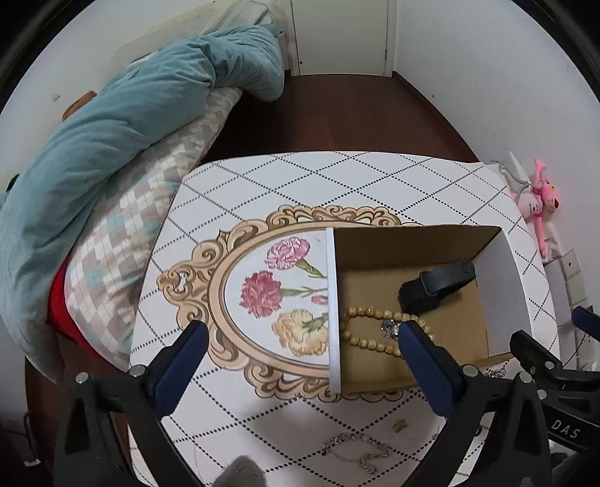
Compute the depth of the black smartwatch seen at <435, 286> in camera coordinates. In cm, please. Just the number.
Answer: 16.5
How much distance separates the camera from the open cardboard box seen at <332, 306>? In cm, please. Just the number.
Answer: 14.3
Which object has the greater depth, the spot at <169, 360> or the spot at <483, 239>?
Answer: spot at <483, 239>
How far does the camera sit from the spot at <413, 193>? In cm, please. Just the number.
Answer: 27.5
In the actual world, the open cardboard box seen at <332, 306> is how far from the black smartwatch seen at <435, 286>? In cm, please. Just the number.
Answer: 9.2
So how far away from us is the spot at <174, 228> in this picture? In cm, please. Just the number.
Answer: 27.8
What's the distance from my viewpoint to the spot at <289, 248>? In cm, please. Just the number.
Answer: 25.0
